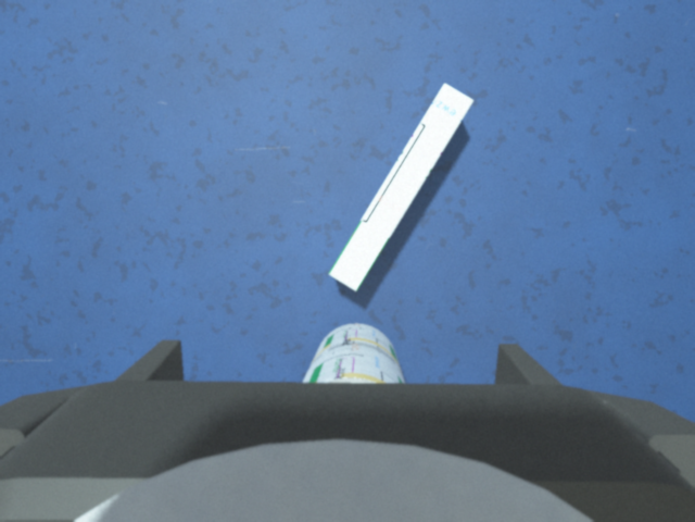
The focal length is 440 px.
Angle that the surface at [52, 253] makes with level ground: 0°
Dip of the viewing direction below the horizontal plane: 88°
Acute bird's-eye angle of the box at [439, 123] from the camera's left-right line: 59°
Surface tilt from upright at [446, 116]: 90°
